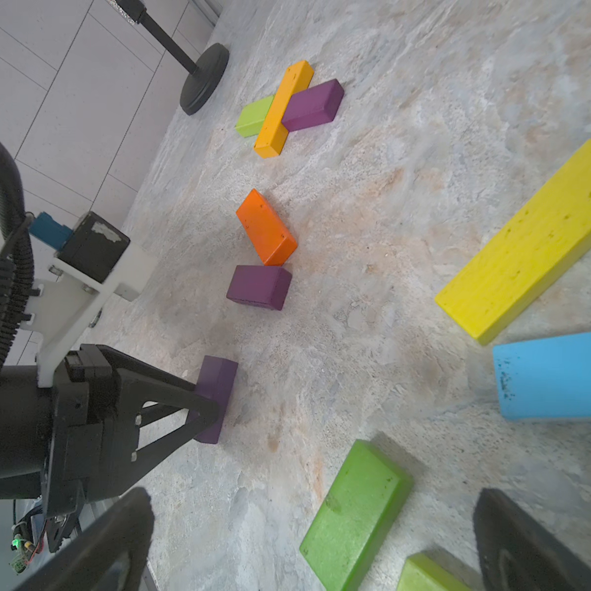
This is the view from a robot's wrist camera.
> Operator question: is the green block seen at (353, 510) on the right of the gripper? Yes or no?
yes
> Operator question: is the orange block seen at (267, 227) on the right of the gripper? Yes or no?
no
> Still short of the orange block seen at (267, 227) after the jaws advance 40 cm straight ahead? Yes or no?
no
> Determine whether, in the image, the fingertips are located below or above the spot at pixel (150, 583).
Above.
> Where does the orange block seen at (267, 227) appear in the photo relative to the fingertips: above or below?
Above.
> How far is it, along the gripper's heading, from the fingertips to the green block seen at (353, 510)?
Approximately 0.041 m.
